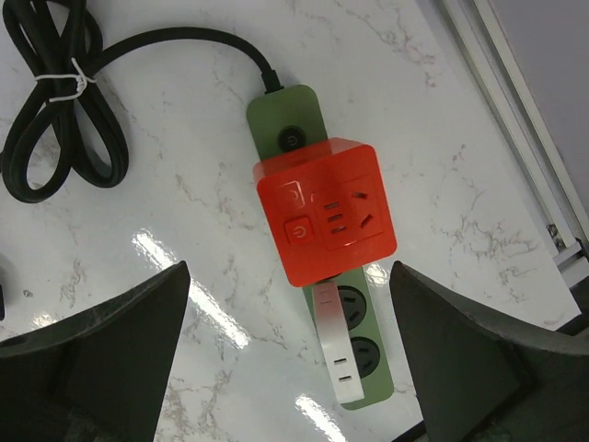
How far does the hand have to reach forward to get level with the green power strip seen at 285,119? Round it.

0.11 m

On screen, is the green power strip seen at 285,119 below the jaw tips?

no

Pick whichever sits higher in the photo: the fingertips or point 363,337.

the fingertips

